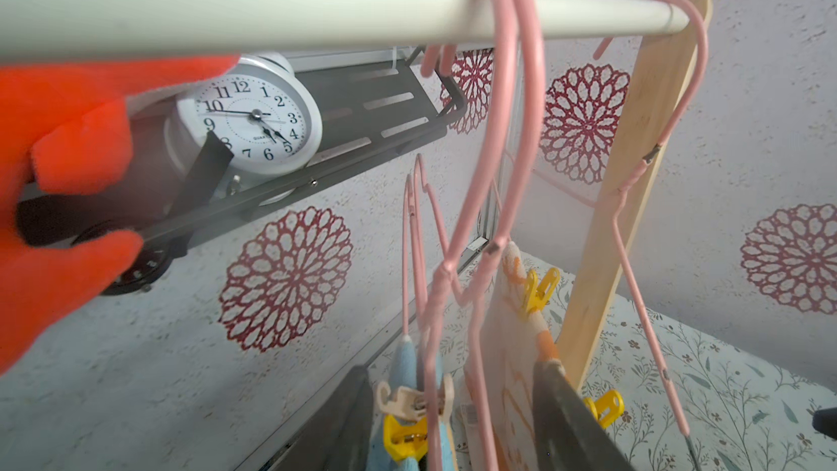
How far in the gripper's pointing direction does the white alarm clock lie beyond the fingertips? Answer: Approximately 0.160 m.
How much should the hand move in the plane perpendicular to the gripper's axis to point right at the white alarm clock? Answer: 0.136 m left / 0.032 m up.
